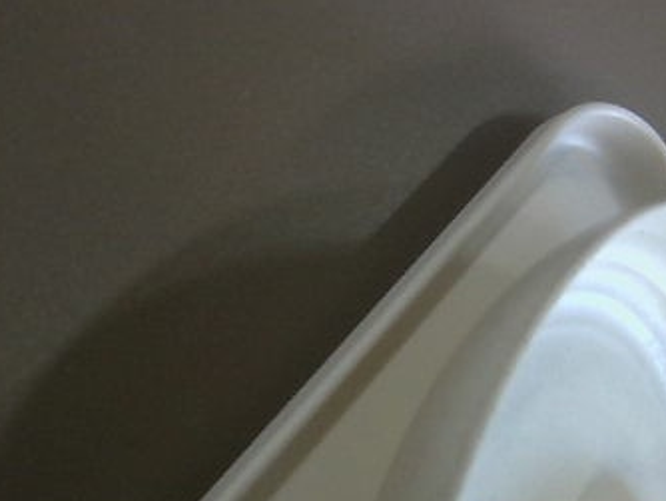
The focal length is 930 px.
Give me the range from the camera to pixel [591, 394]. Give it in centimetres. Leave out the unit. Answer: 21.6
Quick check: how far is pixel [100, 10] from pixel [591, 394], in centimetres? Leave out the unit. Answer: 13.5
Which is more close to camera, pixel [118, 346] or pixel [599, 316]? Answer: pixel [118, 346]
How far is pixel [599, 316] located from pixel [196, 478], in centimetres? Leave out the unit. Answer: 10.3
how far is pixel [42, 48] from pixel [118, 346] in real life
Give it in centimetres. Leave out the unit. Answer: 5.2
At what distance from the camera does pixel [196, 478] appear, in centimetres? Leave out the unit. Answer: 16.8
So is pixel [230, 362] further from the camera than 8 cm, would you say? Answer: Yes.
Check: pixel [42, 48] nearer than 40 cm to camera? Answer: Yes.
